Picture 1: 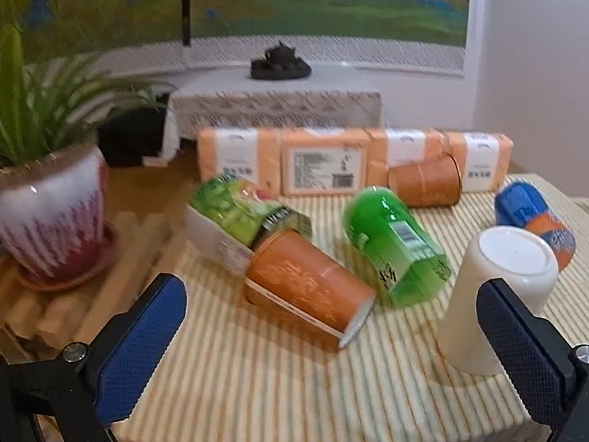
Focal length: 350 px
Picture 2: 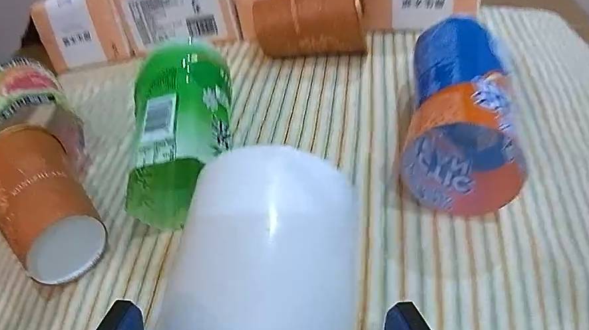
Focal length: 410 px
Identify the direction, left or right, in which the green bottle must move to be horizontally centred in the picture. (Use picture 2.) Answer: Right.
